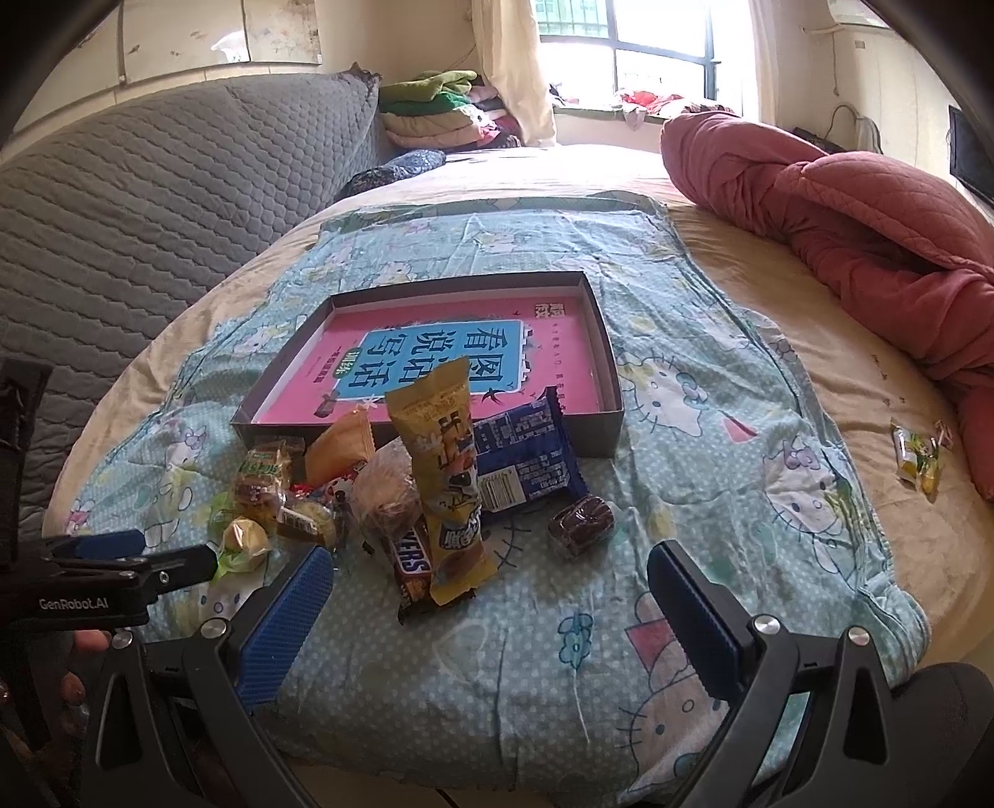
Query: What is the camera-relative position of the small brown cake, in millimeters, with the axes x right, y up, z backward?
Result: 46, -42, -192
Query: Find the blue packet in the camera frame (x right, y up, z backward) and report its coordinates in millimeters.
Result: 20, -13, -205
